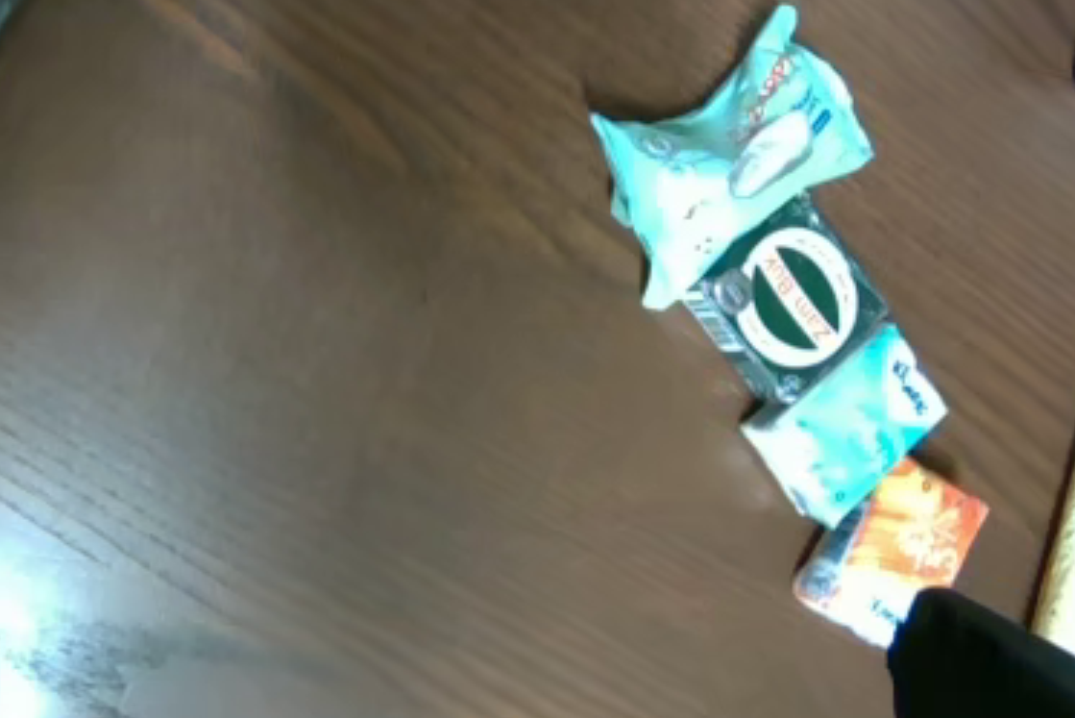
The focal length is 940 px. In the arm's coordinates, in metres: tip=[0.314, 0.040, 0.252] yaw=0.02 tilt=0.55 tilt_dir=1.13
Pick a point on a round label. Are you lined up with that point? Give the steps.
Round label: pixel (802, 312)
Spot straight below the gripper: (243, 425)
Gap right in the image ≈ 0.218 m
Gap up in the image ≈ 0.045 m
Image right, in the arm's axes = (cos(yaw), sin(yaw)) = (cos(0.02), sin(0.02)) = (1.000, 0.020)
Image up, in the arm's axes = (-sin(yaw), cos(yaw)) = (-0.020, 1.000)
Move = gap right × image right + gap up × image up = 0.218 × (1.000, 0.020) + 0.045 × (-0.020, 1.000) = (0.217, 0.049) m
Target = tip + move = (0.314, 0.040) + (0.217, 0.049) = (0.531, 0.089) m
Distance to move = √(0.217² + 0.049²) = 0.222 m
Lined up (within 0.02 m)? 0.222 ≥ 0.02, so no
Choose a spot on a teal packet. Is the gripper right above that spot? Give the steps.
Teal packet: pixel (710, 168)
Spot straight below the gripper: (243, 425)
Gap right in the image ≈ 0.170 m
Gap up in the image ≈ 0.099 m
Image right, in the arm's axes = (cos(yaw), sin(yaw)) = (cos(0.02), sin(0.02)) = (1.000, 0.020)
Image up, in the arm's axes = (-sin(yaw), cos(yaw)) = (-0.020, 1.000)
Move = gap right × image right + gap up × image up = 0.170 × (1.000, 0.020) + 0.099 × (-0.020, 1.000) = (0.168, 0.102) m
Target = tip + move = (0.314, 0.040) + (0.168, 0.102) = (0.482, 0.142) m
Distance to move = √(0.168² + 0.102²) = 0.197 m
Lined up (within 0.02 m)? 0.197 ≥ 0.02, so no
